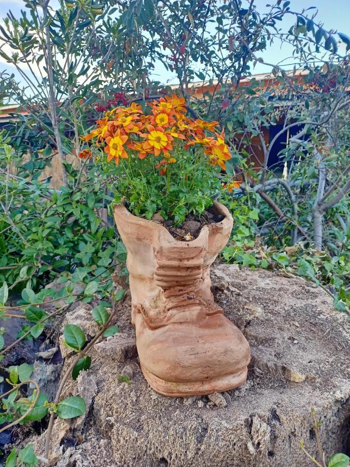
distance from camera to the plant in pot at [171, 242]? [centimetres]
58.3 cm.

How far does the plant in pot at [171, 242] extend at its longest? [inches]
14.1 in.

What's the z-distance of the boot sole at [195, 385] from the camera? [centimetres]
56.2 cm.

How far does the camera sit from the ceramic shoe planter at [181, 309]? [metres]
0.600 m.

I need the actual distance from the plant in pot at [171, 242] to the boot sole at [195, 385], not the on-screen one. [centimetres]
15.9 cm.

